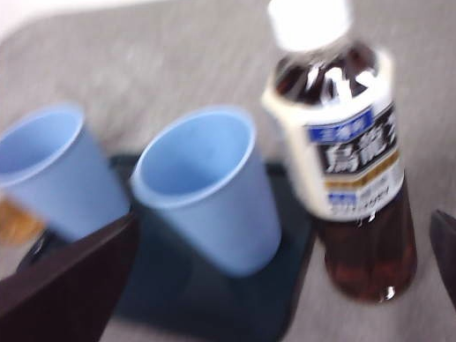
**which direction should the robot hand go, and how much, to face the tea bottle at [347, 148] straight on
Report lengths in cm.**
Jog 2.7 cm to the right and 0.1 cm up.

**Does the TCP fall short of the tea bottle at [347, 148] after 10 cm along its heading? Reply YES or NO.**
NO

